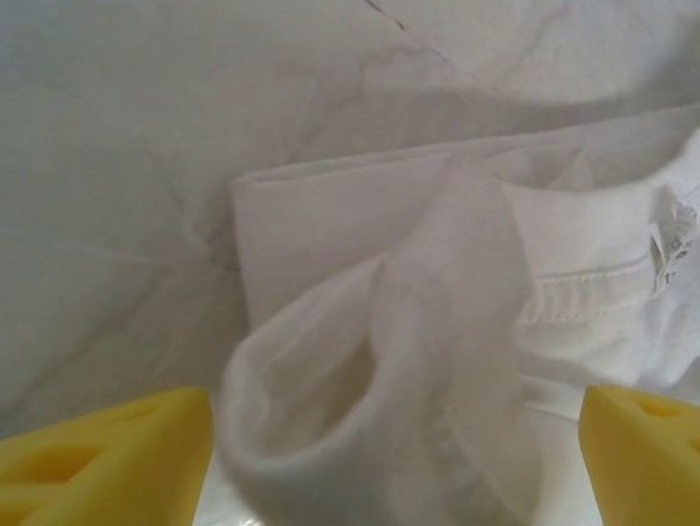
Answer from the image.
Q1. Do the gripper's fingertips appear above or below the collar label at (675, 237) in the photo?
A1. Below

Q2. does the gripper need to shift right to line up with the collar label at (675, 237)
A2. Yes

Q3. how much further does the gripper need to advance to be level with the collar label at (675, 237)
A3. 5.3 centimeters

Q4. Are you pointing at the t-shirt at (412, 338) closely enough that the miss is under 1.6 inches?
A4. Yes

